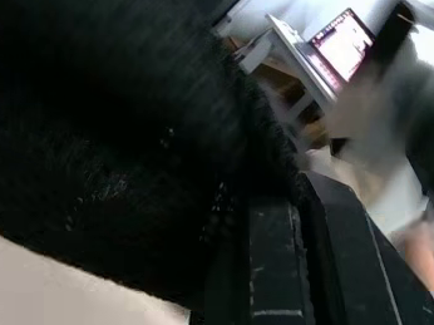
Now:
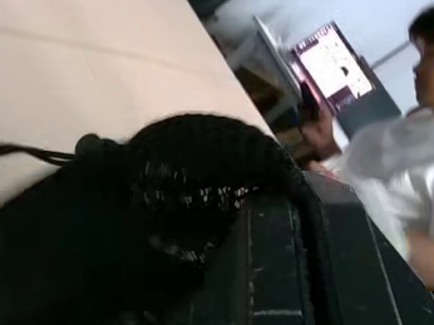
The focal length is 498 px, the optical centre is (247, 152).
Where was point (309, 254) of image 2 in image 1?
on the gripper
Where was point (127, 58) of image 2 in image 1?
hidden
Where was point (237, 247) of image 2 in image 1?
on the gripper
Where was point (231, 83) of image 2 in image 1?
hidden
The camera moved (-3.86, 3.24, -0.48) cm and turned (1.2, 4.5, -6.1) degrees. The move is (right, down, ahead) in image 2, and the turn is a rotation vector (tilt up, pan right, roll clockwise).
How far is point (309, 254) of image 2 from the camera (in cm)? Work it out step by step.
In image 1: it moves with the camera, so can't triangulate
Depth ≈ 7.1 cm
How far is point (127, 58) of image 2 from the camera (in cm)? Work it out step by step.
In image 1: hidden, so can't triangulate
Depth ≈ 43.7 cm
